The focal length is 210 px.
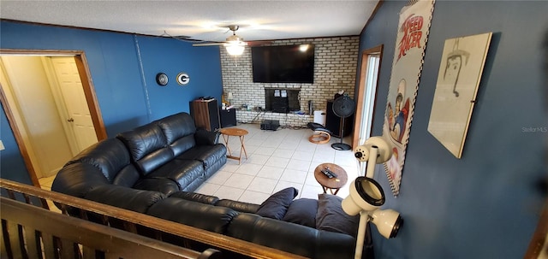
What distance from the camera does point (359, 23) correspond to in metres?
3.26

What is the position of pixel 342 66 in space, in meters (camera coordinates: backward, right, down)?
(-5.23, 1.69, -1.56)

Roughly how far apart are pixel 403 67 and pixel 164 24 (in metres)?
3.02

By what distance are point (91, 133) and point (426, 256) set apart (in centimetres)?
483

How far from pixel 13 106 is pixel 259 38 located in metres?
4.40

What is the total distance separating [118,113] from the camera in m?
3.73

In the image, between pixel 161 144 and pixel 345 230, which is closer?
pixel 345 230

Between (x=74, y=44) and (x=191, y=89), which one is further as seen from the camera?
(x=191, y=89)

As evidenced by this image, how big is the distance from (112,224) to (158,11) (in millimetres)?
2000

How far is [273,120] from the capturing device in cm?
609

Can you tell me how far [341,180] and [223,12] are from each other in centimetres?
232

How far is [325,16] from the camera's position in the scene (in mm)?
2658

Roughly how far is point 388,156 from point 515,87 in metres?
0.57

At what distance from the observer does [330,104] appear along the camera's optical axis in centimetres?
505

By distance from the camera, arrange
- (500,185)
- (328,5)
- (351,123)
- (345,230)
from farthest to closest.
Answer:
1. (351,123)
2. (328,5)
3. (345,230)
4. (500,185)

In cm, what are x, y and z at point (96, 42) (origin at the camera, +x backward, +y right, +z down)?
(-332, -278, -137)

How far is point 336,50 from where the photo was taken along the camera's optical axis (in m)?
5.16

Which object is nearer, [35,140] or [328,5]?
[328,5]

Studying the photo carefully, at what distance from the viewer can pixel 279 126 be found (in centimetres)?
602

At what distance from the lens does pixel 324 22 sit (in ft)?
10.2

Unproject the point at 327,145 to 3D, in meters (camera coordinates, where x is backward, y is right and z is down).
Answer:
(-4.69, 1.18, 0.36)

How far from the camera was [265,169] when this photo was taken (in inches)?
146

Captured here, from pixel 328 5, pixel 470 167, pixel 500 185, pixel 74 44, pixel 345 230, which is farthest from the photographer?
pixel 74 44
